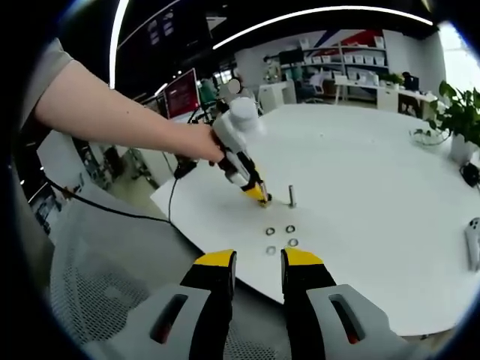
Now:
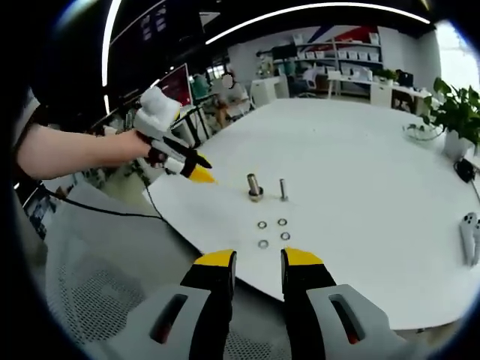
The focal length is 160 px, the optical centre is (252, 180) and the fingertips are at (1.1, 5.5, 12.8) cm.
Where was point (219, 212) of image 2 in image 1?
[227, 217]
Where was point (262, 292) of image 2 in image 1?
[264, 296]
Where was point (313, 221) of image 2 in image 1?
[321, 228]
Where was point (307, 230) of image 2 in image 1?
[314, 237]
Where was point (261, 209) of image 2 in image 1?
[269, 216]
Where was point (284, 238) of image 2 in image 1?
[291, 244]
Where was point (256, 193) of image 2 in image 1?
[264, 200]
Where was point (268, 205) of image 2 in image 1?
[277, 211]
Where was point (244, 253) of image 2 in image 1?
[250, 259]
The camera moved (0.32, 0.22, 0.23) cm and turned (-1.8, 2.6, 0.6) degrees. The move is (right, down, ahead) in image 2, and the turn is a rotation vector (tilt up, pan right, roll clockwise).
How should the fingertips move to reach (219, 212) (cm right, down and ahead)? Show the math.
Match in image 1: (227, 217)
Lens distortion: small
With the camera's turn undone = (227, 217) rotated by (1.8, -2.6, -0.6) degrees = (220, 212)
Disparity in x = 220 - 219 = 1 px, too small to triangulate
Depth ~ 37.0 cm
Right of the camera ~ -7.9 cm
Down from the camera ~ 7.8 cm
From the fingertips = (right, down, depth) - fingertips = (-7.9, 7.8, 37.0) - (1.1, 5.5, 12.8) = (-9.0, 2.3, 24.2) cm
Would closing now pinch that exact spot? no
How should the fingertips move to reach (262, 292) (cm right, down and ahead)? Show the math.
Match in image 1: (264, 296)
Lens distortion: too large to triangulate
Depth ~ 21.1 cm
Right of the camera ~ 1.7 cm
Down from the camera ~ 18.3 cm
From the fingertips = (right, down, depth) - fingertips = (1.7, 18.3, 21.1) - (1.1, 5.5, 12.8) = (0.6, 12.8, 8.3) cm
Would closing now pinch that exact spot? no
